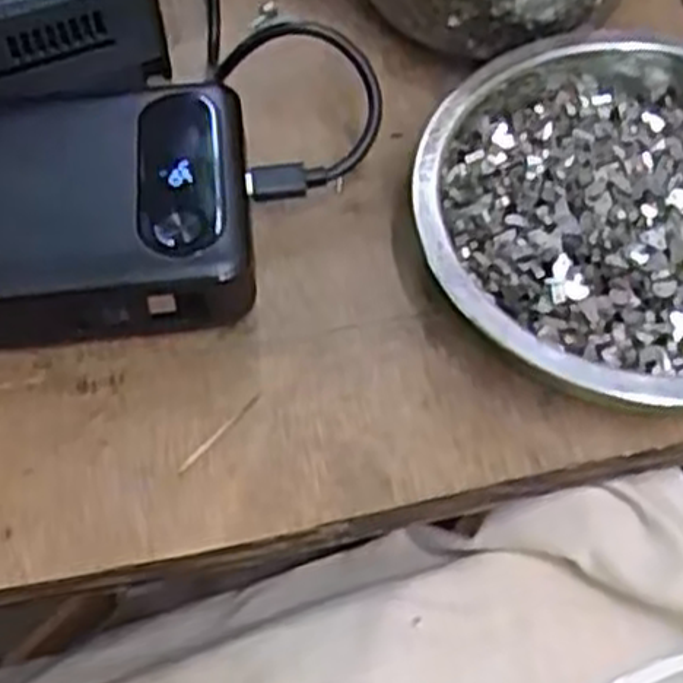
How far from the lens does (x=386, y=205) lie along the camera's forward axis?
1.052 ft

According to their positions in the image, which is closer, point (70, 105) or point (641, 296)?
point (641, 296)

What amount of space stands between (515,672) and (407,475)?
58 millimetres

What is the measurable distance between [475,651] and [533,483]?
1.84 inches

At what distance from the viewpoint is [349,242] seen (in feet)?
1.035

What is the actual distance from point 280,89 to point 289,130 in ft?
0.061

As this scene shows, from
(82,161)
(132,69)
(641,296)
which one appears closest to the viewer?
(641,296)

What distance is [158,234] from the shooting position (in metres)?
0.282

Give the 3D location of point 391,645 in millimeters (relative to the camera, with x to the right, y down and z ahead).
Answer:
(13, 78, 285)

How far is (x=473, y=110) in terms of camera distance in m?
0.309

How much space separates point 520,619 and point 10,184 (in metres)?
0.179

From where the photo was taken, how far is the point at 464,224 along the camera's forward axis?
28.9 cm

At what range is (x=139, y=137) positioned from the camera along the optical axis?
0.977 ft

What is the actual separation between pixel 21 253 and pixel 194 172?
0.162ft

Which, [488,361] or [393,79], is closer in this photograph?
[488,361]

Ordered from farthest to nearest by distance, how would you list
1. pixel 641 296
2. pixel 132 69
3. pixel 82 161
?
pixel 132 69 → pixel 82 161 → pixel 641 296

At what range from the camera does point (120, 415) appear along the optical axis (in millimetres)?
286

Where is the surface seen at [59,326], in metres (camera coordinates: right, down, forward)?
(-0.074, -0.004, 0.289)

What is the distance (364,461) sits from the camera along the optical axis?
0.276 m

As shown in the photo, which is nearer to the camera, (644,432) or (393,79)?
(644,432)

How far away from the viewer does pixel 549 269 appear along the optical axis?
0.898ft

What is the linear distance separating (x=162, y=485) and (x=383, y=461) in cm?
5.5

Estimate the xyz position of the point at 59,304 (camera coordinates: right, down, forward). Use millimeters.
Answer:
(-72, -10, 281)
